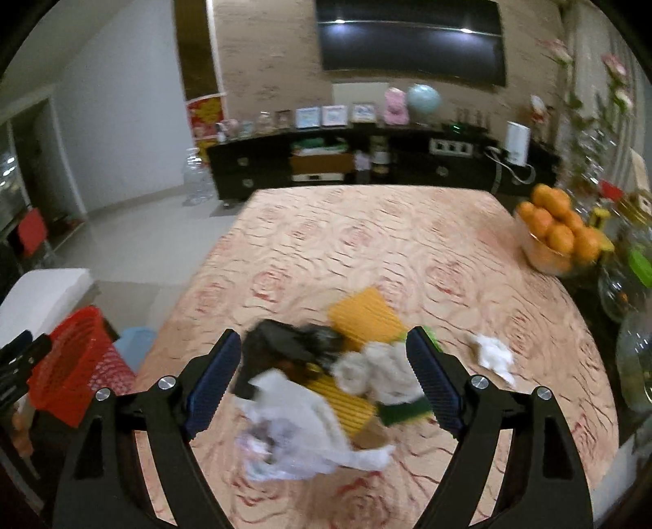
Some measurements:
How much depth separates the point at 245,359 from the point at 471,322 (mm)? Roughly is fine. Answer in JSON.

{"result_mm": 83}

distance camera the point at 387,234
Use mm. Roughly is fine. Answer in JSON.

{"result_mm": 437}

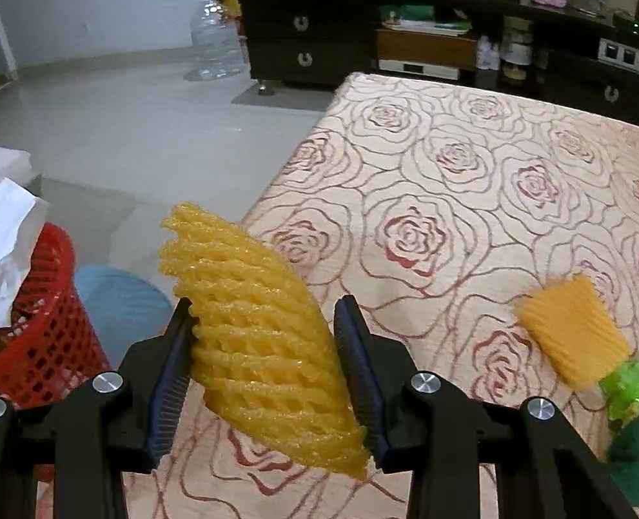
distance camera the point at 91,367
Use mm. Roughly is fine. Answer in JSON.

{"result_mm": 264}

